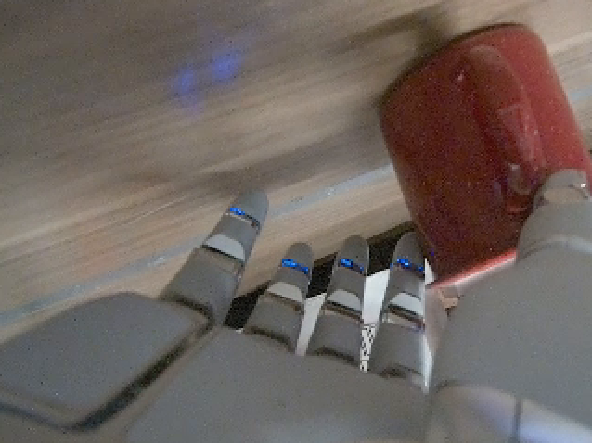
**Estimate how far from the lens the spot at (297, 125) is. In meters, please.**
0.180 m

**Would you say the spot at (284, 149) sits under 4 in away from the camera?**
no

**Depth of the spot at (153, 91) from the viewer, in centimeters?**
13.8 cm

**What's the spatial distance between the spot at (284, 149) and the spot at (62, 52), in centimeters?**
9.5 cm

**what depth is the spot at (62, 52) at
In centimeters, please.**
11.7 cm

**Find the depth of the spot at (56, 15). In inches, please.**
4.2 in

